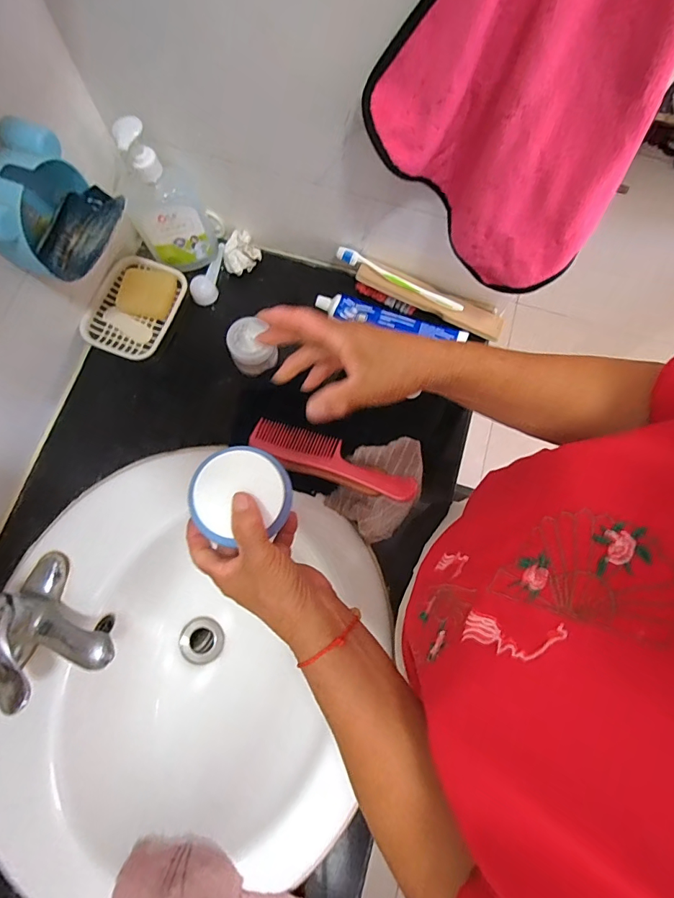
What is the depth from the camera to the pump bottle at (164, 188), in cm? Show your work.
Opposite edges: (117, 119), (197, 270)
True size parallel to the image plane ≈ 20.3 cm
Size in pixels = √((197 - 117)² + (270 - 119)²) = 171 px
Focal length ≈ 440 px
Depth = focal length × true size / size in pixels = 440 × 20.3 / 171 = 52.2 cm
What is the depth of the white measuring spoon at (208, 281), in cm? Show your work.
Opposite edges: (219, 244), (211, 306)
True size parallel to the image plane ≈ 8.7 cm
Size in pixels = √((219 - 211)² + (306 - 244)²) = 63 px
Depth = focal length × true size / size in pixels = 440 × 8.7 / 63 = 60.8 cm
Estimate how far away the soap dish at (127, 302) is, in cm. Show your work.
Opposite edges: (156, 261), (109, 354)
True size parallel to the image plane ≈ 13.6 cm
Size in pixels = √((156 - 109)² + (354 - 261)²) = 104 px
Depth = focal length × true size / size in pixels = 440 × 13.6 / 104 = 57.5 cm
